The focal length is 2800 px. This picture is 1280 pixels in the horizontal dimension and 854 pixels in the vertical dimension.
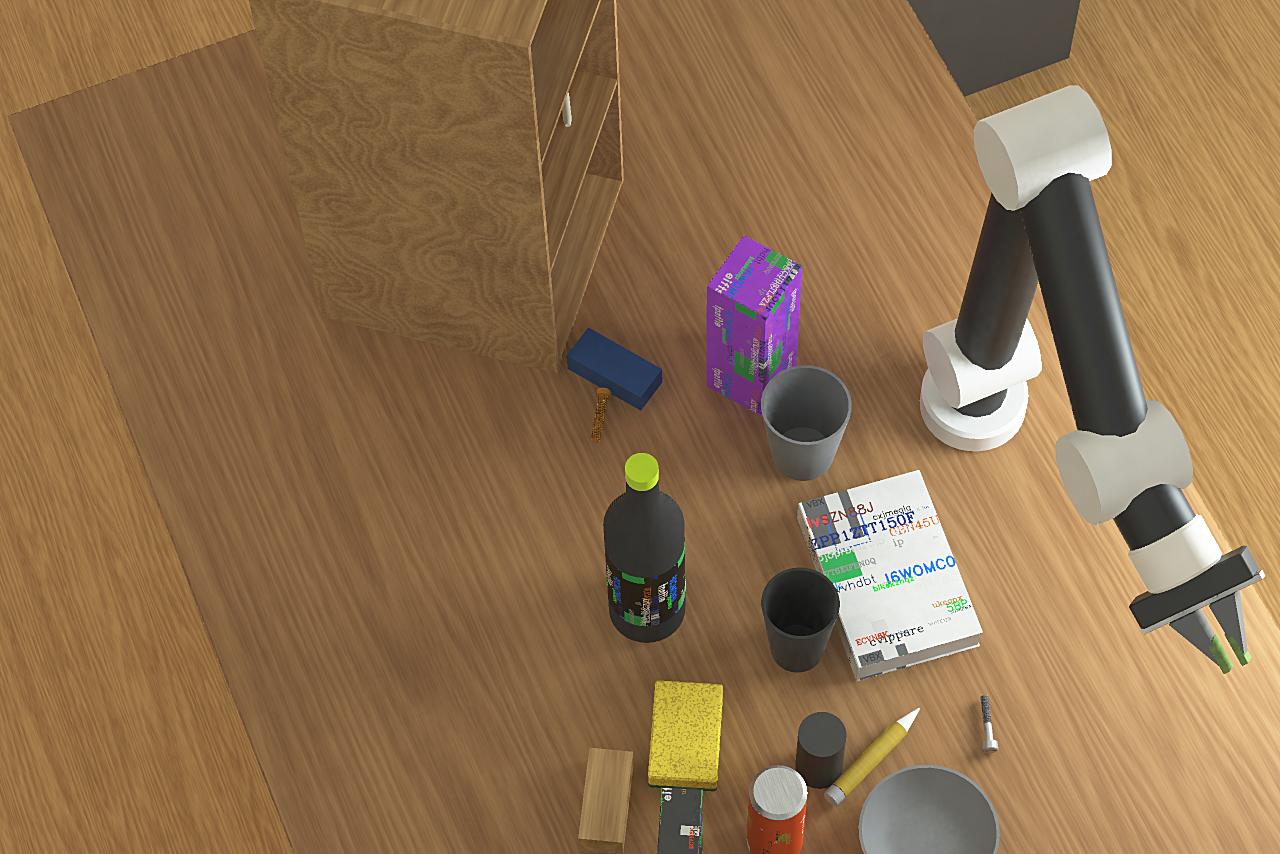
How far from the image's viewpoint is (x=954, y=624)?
2.722m

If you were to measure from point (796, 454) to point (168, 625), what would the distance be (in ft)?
3.564

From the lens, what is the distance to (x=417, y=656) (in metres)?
2.752

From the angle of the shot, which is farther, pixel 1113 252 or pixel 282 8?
pixel 1113 252

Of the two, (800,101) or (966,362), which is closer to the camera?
(966,362)

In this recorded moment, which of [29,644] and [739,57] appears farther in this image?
[29,644]

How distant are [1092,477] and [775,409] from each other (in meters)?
0.503

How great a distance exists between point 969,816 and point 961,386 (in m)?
0.417

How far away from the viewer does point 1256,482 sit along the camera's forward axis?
3.591 m

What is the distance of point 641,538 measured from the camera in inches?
101.34

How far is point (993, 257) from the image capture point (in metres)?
2.541

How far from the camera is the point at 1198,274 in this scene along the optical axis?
374.0cm

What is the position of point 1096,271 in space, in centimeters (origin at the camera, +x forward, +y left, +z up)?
(238.5, -38.9, 13.3)

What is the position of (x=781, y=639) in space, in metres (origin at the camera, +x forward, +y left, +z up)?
(2.656, -0.134, -0.202)

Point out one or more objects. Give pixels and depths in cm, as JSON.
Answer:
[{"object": "box", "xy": [751, 322], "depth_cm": 272.2}, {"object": "block", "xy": [614, 368], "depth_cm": 287.1}]

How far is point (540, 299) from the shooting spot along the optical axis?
277.6cm

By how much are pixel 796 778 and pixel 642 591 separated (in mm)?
241

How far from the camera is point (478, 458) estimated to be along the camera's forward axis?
285.6cm
